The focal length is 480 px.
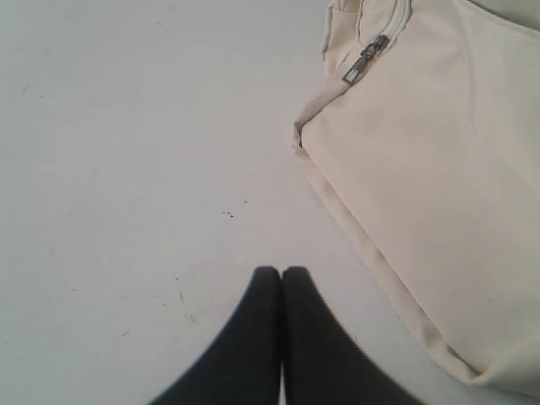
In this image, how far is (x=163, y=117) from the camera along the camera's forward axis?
0.397 metres

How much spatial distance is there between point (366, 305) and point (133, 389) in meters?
0.121

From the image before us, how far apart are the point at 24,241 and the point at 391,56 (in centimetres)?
24.7

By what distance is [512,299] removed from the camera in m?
0.208

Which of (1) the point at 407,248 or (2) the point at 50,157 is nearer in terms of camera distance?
(1) the point at 407,248

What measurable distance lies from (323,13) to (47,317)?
43.8cm

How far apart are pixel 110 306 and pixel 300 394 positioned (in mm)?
218

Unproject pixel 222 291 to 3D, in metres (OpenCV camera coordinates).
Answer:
(-0.026, 0.049, 0.269)

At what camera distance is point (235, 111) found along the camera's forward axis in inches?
15.61

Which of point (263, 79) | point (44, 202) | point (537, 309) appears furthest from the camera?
point (263, 79)

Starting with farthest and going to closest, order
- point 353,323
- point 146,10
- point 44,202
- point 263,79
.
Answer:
point 146,10 > point 263,79 > point 44,202 > point 353,323

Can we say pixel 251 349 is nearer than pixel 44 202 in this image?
Yes

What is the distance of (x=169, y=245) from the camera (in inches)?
11.68

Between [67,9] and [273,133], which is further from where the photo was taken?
[67,9]

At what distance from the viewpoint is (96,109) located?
16.10 inches

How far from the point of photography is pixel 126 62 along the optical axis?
469 millimetres

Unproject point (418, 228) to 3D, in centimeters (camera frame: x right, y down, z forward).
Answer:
(7.7, 1.3, 25.1)

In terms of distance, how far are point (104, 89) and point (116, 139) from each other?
79mm

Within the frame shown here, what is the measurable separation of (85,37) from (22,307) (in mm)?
340

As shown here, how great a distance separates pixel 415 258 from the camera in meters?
0.250

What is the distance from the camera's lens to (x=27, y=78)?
449mm

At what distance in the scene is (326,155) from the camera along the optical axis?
0.312 meters

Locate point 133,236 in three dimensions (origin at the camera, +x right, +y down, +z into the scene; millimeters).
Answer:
(-85, 21, 304)
